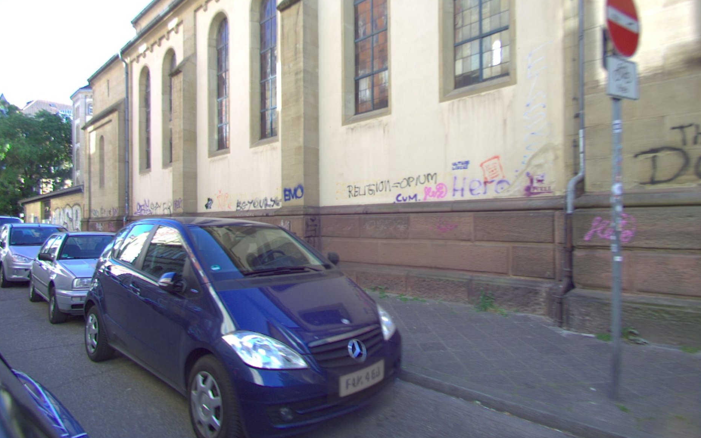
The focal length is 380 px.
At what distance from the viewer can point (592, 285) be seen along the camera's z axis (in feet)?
15.4

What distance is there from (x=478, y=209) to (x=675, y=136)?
261cm

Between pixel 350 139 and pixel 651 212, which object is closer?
pixel 651 212

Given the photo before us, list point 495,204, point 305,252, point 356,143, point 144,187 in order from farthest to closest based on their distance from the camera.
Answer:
point 144,187 > point 356,143 > point 495,204 > point 305,252

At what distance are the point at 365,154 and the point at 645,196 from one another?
4809 millimetres

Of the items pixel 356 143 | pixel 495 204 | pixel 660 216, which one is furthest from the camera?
pixel 356 143

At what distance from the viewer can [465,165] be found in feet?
21.2

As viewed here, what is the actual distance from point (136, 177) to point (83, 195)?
7950 mm

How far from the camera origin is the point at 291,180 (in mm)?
8751

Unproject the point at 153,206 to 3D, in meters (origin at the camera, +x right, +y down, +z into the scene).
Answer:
(-7.97, -0.48, 15.20)

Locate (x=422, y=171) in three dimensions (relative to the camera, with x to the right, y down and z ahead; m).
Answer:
(1.33, -0.86, 7.00)

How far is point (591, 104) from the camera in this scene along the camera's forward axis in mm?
4841

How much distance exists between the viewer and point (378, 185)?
302 inches

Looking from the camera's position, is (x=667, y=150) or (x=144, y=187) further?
(x=144, y=187)

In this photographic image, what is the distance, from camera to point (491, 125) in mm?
6164

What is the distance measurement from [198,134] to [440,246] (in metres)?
9.60

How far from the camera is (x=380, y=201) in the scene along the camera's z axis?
7624 mm

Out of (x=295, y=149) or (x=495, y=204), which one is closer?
(x=495, y=204)

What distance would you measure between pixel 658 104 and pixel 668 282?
6.49ft

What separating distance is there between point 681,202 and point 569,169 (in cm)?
138

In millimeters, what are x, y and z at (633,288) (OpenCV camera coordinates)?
(3316, 791, 4459)

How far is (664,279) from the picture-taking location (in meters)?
4.23

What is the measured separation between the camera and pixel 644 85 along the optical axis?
3.04 metres
